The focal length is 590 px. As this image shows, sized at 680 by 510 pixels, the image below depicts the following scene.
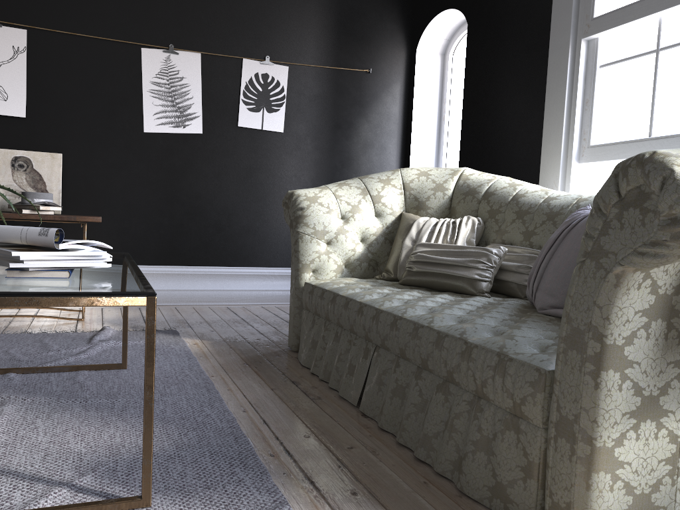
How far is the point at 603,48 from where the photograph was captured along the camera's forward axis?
340cm

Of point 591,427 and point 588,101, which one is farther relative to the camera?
point 588,101

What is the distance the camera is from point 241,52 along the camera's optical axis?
497 cm

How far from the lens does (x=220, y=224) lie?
5032 millimetres

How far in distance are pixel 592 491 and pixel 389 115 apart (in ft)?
15.2

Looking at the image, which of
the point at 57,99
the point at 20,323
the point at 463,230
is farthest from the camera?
the point at 57,99

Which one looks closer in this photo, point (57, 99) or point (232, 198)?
point (57, 99)

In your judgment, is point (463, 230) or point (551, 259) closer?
point (551, 259)

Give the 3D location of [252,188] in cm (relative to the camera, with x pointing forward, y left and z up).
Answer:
(511, 76, 68)

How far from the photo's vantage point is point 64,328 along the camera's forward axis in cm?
376

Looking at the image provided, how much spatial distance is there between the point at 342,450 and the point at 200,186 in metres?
3.44

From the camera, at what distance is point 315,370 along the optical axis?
2.91 meters

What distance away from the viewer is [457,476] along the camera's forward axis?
1.75 metres

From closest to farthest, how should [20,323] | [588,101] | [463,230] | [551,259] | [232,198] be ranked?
[551,259]
[463,230]
[588,101]
[20,323]
[232,198]

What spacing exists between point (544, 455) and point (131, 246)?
401 centimetres

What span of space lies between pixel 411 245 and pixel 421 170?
636 millimetres

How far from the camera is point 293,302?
3403mm

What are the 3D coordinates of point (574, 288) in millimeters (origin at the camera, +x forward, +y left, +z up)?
(1378, -548, -51)

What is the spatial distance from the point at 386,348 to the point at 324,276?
1.10 m

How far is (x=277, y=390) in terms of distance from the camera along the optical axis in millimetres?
2627

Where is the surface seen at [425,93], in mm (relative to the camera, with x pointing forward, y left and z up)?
(5558, -805, 1631)

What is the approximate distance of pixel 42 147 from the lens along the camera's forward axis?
447 centimetres

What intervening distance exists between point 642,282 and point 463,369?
25.7 inches
